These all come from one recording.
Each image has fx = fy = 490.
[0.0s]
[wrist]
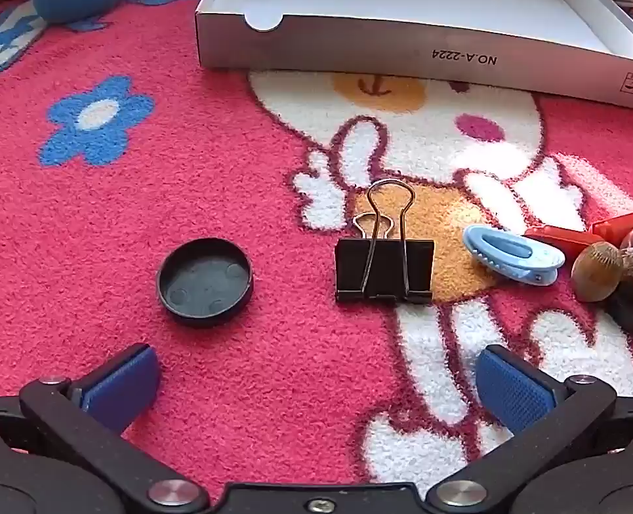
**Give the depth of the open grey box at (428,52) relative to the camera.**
Looks like 246 millimetres.

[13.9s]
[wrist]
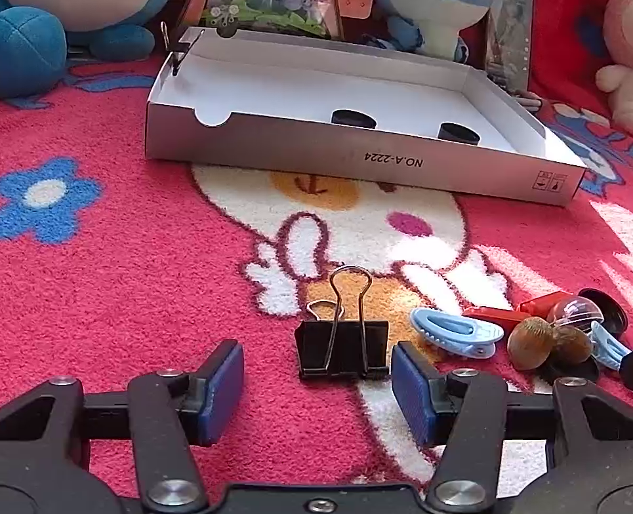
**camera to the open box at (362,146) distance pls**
The open box at (362,146) sits about 283 millimetres away.

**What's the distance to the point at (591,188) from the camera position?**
The camera is 377 millimetres from the point at (591,188).

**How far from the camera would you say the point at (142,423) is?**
82 millimetres, roughly.

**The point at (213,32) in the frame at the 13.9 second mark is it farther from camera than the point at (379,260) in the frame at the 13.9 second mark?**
yes

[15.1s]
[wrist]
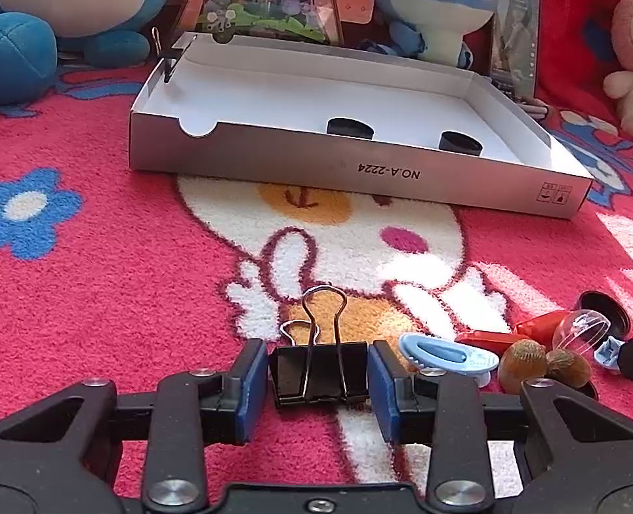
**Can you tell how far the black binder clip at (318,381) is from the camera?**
Roughly 161 millimetres.

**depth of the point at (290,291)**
About 210 millimetres.

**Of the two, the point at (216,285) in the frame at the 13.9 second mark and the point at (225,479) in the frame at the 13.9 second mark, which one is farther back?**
The point at (216,285) in the frame at the 13.9 second mark, by depth.

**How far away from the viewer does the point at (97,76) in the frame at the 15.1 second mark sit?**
Estimated at 381 millimetres.

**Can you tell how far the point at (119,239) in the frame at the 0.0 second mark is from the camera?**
The depth is 183 millimetres.

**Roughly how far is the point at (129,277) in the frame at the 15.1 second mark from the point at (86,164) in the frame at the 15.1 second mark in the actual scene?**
Just about 104 millimetres.

